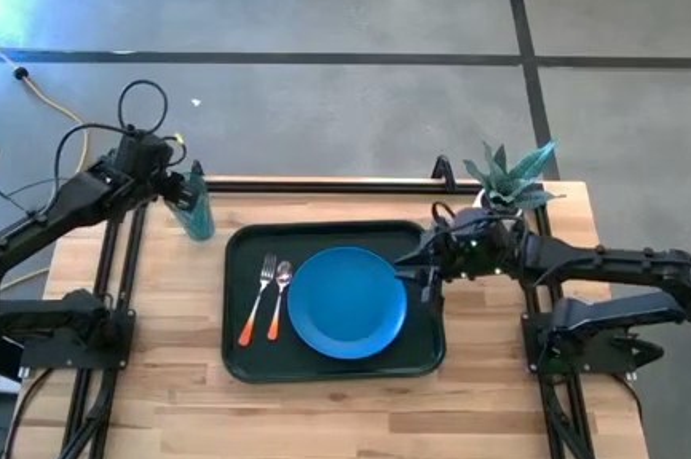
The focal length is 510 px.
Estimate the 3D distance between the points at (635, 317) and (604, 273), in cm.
13.1
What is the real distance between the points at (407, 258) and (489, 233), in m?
0.195
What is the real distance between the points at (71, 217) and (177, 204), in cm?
22.3
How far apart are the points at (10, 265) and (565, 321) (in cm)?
88.6
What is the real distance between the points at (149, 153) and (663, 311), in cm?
82.2
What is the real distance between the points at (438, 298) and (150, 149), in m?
0.524
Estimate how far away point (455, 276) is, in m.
0.872
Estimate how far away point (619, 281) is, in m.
0.734
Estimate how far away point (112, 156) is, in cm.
91.9
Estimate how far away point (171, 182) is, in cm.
93.7
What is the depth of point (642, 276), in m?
0.705
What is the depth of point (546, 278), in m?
0.783
